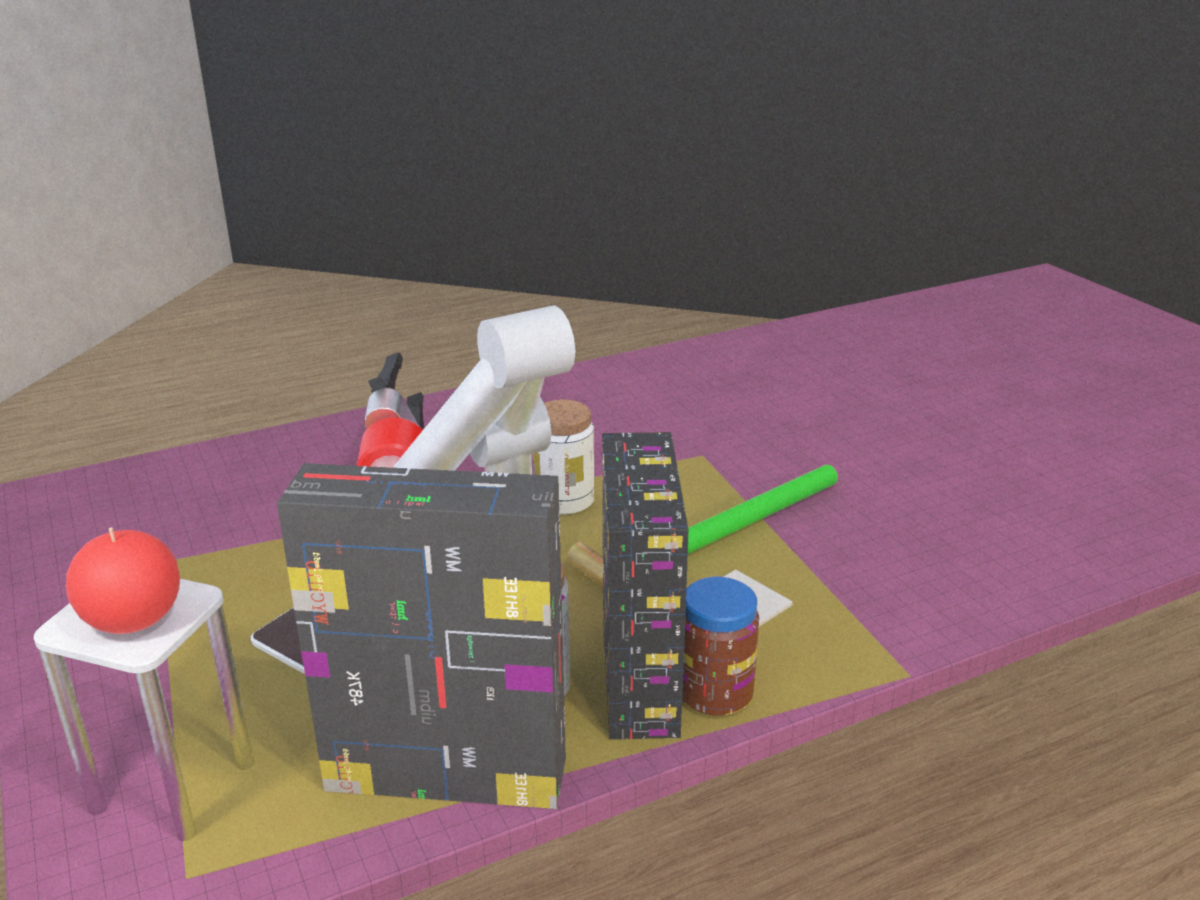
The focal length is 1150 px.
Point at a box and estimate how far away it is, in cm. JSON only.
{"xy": [430, 630], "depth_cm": 83.2}
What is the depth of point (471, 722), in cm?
87.1
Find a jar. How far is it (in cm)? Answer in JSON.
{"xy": [720, 645], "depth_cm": 95.5}
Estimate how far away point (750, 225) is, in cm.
392.2
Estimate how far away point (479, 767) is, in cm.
89.3
